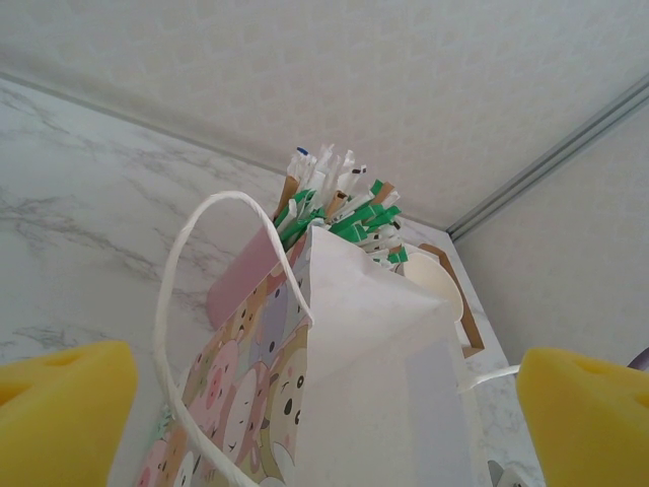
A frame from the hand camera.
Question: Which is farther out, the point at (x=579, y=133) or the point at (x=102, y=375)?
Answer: the point at (x=579, y=133)

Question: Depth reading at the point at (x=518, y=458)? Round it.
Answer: 65 centimeters

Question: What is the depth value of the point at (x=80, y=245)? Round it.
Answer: 42 centimeters

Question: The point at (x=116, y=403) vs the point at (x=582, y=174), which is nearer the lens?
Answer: the point at (x=116, y=403)

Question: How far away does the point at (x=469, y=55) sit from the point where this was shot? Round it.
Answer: 62 centimeters

